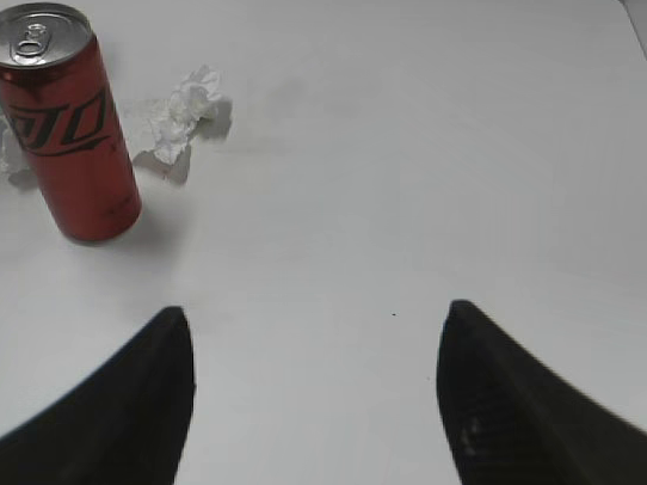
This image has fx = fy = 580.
Relative to the gripper, the red can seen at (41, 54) is on the left.
For the arm to point straight at the red can, its up/down shift in the gripper's own frame is 3.4 cm up.
Looking down the gripper's axis, the fingertips are behind the red can by 19.0 cm.
